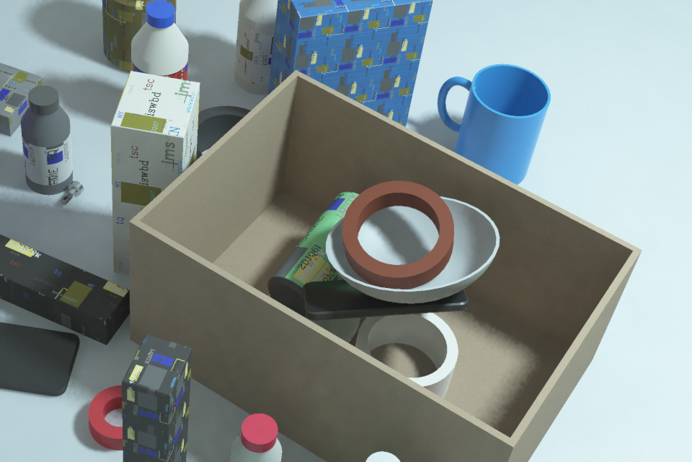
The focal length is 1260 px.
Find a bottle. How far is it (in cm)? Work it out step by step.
Pixel: (46, 143)
Edges: (22, 141), (70, 138)
Apparent size = sqrt((70 - 22)^2 + (141 - 138)^2) = 48 px
Actual size ≈ 4.7 cm
Depth = focal length * actual size / apparent size = 1260 * 4.7 / 48 = 123.4 cm
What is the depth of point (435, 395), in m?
1.005
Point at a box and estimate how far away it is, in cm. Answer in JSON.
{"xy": [148, 148], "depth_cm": 113.1}
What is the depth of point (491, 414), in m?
1.203
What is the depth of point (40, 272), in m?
1.207
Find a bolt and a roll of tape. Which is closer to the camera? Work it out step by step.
Bolt: at (72, 191), depth ≈ 131.7 cm
Roll of tape: at (398, 198), depth ≈ 117.1 cm
Comparison: 117.1 < 131.7
Closer: roll of tape
